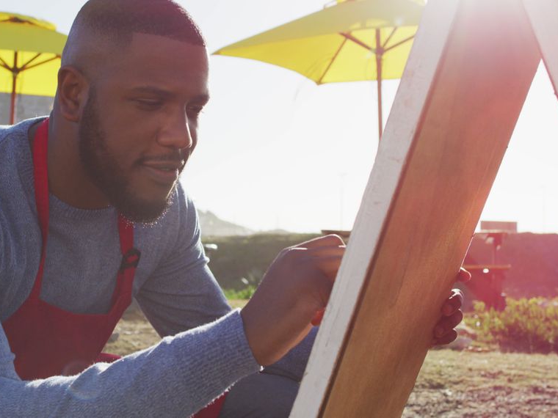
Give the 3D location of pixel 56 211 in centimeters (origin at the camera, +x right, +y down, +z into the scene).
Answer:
(-55, 1, 163)

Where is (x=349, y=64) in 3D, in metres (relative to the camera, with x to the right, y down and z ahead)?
(0.92, -1.90, 8.94)

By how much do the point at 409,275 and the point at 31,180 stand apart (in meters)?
0.92

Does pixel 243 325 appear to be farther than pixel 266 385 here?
No

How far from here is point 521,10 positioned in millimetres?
914

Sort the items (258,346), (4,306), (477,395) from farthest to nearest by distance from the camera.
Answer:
(477,395) → (4,306) → (258,346)

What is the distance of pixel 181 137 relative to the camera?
1.49 meters

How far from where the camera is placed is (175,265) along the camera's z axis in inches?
76.7

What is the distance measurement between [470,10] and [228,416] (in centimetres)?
137

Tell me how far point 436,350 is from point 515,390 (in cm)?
171

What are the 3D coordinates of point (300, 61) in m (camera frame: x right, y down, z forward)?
(0.27, -1.90, 8.70)

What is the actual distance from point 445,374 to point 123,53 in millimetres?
2900

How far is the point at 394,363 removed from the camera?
4.09 feet

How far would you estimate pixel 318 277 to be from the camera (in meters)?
1.01

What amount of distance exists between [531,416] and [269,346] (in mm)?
2544

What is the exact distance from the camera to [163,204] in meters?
1.59

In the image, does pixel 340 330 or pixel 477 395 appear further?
pixel 477 395

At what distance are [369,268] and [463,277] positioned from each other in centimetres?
58

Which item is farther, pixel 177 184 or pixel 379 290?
pixel 177 184

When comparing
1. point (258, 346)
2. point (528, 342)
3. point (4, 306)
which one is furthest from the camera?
point (528, 342)

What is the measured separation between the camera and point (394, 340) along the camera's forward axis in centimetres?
117

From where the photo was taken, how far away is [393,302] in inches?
42.1

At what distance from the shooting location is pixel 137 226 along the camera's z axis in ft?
5.90
